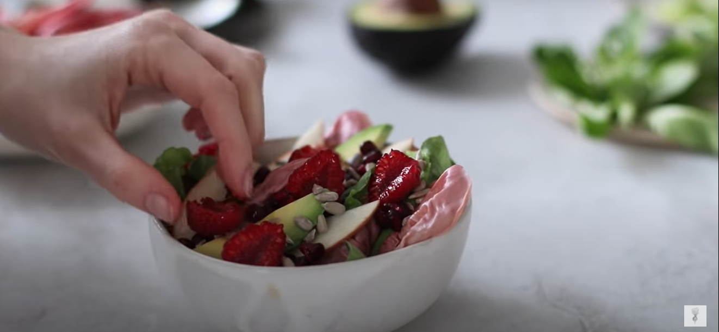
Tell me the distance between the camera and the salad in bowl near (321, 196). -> 543 millimetres
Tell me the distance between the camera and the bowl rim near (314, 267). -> 503 millimetres
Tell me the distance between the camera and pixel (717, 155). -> 761 millimetres
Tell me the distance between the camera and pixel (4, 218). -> 696 millimetres
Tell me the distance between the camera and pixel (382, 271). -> 512 millimetres
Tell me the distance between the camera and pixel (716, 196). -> 715 millimetres
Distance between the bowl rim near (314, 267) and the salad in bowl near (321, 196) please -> 50 millimetres
